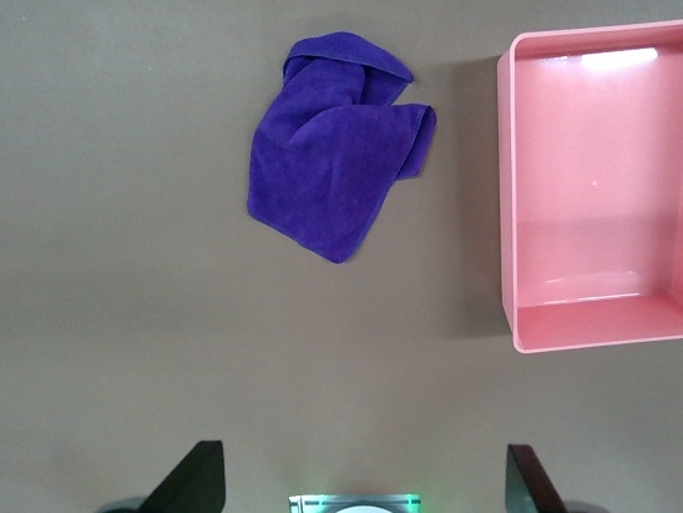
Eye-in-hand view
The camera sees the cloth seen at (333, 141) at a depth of 0.521 m.
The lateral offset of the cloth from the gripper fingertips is 0.060 m to the left.
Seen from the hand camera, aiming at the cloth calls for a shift up.
